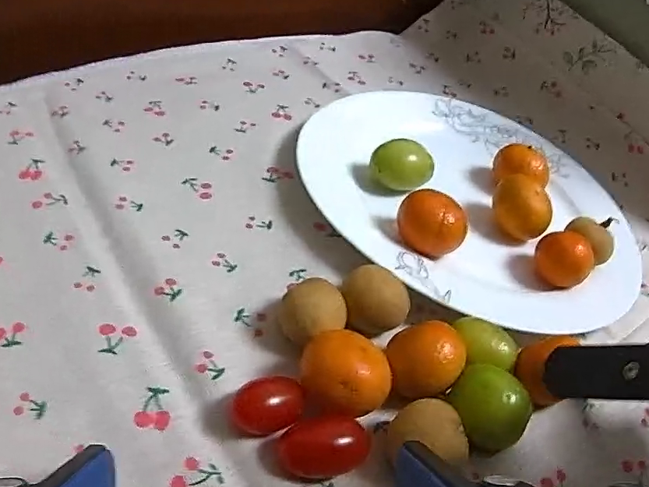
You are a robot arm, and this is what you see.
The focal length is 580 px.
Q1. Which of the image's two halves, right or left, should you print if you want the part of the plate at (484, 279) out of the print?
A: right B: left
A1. B

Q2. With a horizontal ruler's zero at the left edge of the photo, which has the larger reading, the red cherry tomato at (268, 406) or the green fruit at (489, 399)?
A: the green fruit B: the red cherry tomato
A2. A

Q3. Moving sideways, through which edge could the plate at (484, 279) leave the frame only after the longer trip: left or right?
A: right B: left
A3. B

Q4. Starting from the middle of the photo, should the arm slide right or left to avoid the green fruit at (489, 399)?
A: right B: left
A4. B

